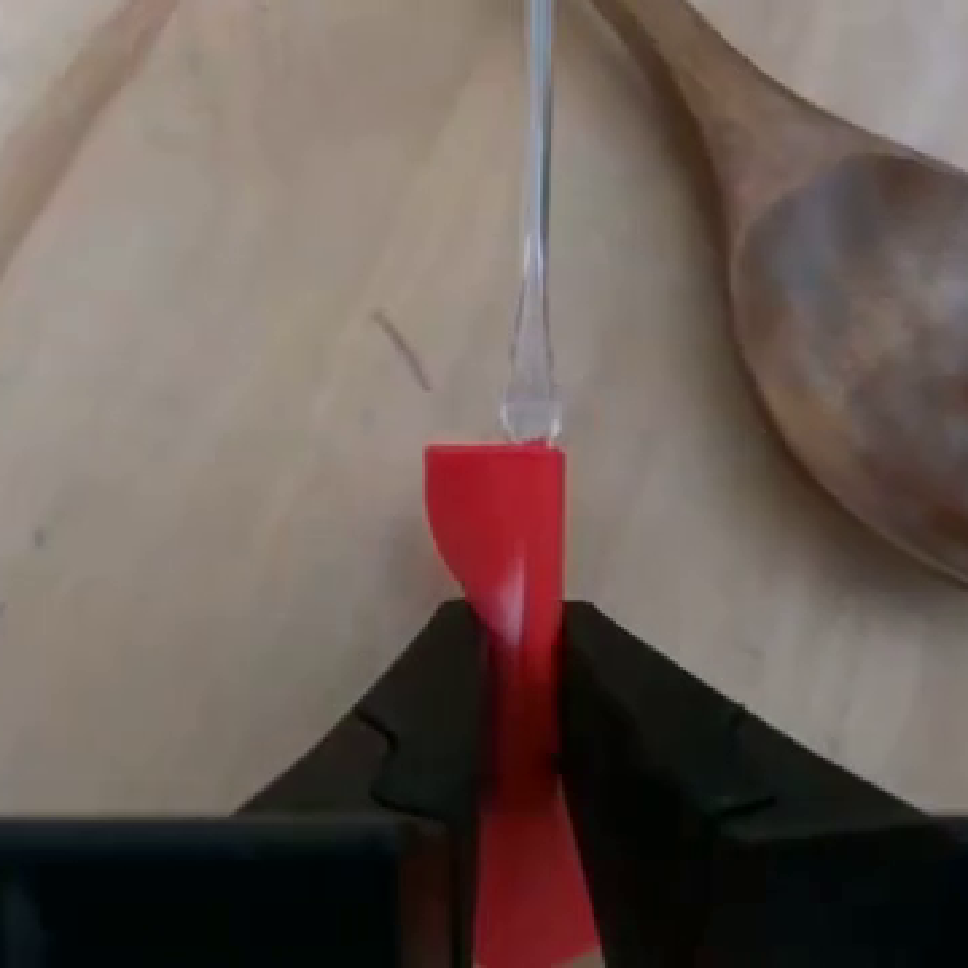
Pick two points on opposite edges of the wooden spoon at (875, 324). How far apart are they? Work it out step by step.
Physical size ≈ 4.5 cm
Endpoints: (798, 456), (964, 173)
Apparent size = √((964 - 798)² + (456 - 173)²) = 328 px
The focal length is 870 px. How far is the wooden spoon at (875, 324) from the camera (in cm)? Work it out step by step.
Distance = focal length × physical size / apparent size = 870 × 4.5 / 328 = 11.9 cm
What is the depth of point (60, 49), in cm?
12.7
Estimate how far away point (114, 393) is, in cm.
11.5
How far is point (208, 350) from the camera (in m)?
0.118
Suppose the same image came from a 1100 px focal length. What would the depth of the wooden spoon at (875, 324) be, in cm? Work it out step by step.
Distance = focal length × physical size / apparent size = 1100 × 4.5 / 328 = 15.1 cm
